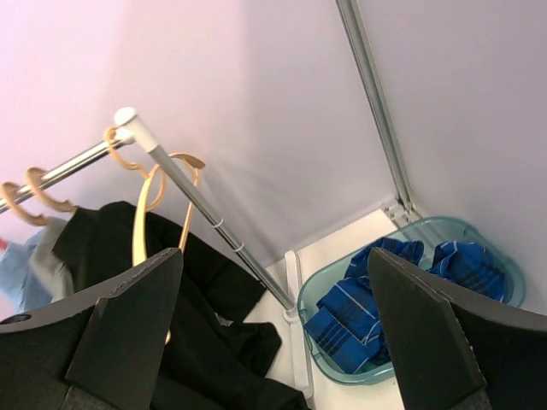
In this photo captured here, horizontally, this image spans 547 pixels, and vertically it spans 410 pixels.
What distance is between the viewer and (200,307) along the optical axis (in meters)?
0.677

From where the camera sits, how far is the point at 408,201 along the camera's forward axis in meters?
0.872

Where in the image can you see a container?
(342, 377)

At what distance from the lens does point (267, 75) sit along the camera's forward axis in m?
0.661

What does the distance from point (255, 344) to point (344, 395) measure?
20.3 centimetres

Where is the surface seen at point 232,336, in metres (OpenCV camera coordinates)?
(-0.090, 0.260, 0.681)

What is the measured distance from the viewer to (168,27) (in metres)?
0.584

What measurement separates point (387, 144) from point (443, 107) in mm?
286

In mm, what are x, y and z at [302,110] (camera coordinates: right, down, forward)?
(56, -210, 716)

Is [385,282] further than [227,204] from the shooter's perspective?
No

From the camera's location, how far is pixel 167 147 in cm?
70.3

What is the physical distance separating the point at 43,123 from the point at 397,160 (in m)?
0.758

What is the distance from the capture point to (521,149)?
1.275 feet

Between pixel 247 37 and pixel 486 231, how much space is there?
1.825 feet

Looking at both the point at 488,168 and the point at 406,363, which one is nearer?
the point at 406,363

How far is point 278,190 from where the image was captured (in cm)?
82.0

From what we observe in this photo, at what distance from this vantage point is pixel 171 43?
59.9cm

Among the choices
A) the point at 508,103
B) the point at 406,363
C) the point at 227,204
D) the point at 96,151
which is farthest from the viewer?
the point at 227,204
